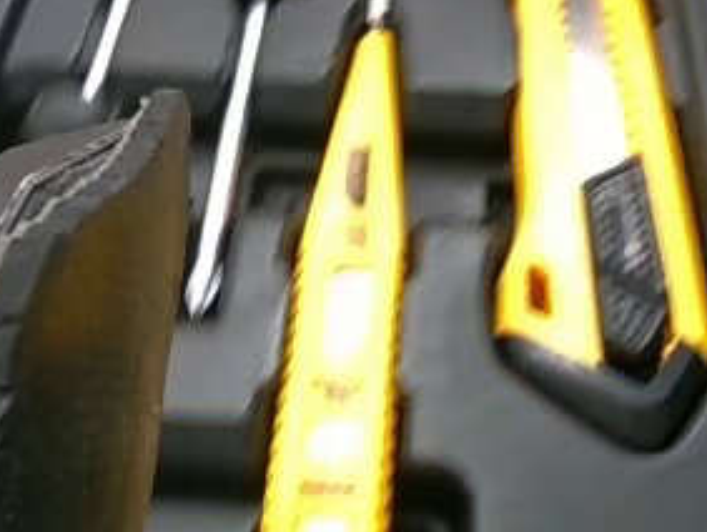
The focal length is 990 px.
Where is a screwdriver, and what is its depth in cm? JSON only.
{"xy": [327, 495], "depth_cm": 13.5}
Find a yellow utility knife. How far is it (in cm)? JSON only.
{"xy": [605, 312], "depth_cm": 15.5}
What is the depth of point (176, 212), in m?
0.094
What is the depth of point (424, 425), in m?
0.144
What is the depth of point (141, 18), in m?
0.193
